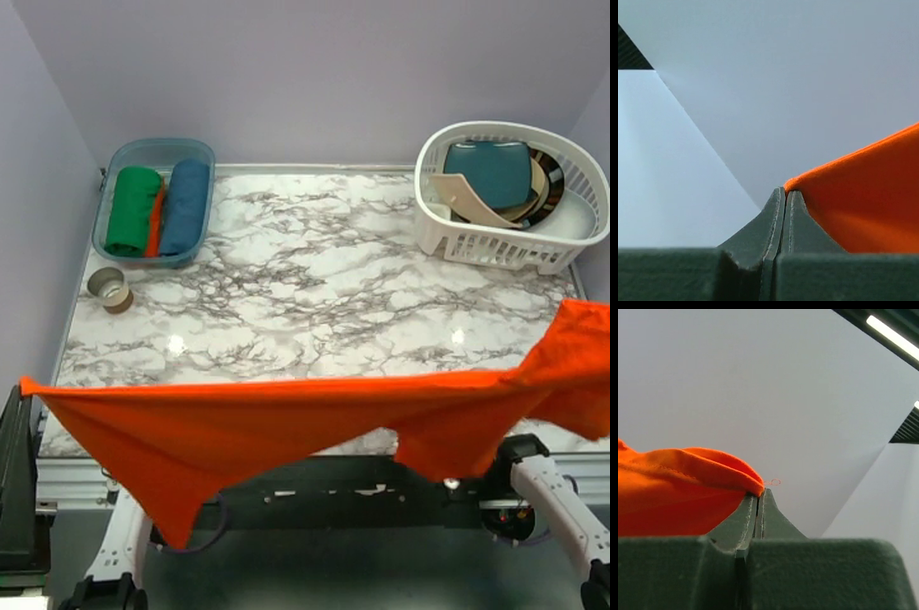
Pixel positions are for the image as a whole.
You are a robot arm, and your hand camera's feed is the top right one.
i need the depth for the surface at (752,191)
1048 mm
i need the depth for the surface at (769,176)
1025 mm
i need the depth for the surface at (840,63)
900 mm
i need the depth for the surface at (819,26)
884 mm
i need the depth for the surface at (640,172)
764 mm
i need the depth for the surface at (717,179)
969 mm
